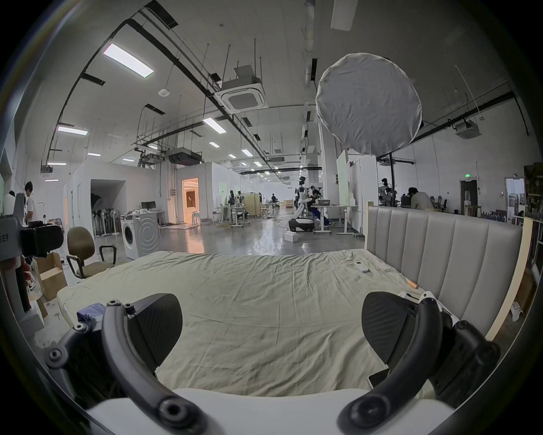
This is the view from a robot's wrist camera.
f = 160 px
Prompt: Now find how far the spot at x=194, y=170 is from the spot at x=404, y=262.
(A) 851.4 centimeters (B) 1266.6 centimeters
Response: A

Prompt: Which is closer: the spot at x=326, y=162, the spot at x=383, y=186?
(A) the spot at x=383, y=186 (B) the spot at x=326, y=162
Response: A

Prompt: Can you tell how far the spot at x=197, y=281 is from the camera?
(A) 79.4 centimeters (B) 51.2 centimeters
Response: A

Prompt: For this image, determine the depth of the spot at x=342, y=91.
(A) 19.8 centimeters (B) 41.2 centimeters (C) 85.7 centimeters
Response: C

Prompt: Calculate the distance from the spot at x=383, y=186 to the spot at x=342, y=91.
(A) 1714.0 centimeters (B) 744.9 centimeters (C) 1129.9 centimeters (D) 491.0 centimeters
Response: D

Prompt: Tell me how far into the scene the spot at x=404, y=262 sits, measured from the camera.
(A) 31.8 centimeters (B) 63.4 centimeters
Response: B

Prompt: From this vantage point, how far off is the spot at x=194, y=170?
(A) 1598.9 centimeters (B) 729.5 centimeters
Response: B

